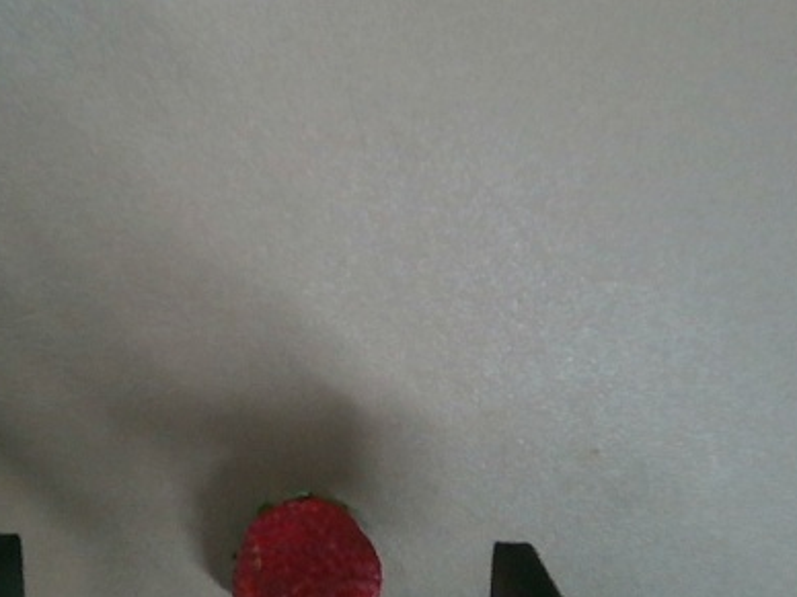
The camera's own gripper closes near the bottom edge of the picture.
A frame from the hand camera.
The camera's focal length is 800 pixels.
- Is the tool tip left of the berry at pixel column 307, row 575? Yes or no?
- Yes
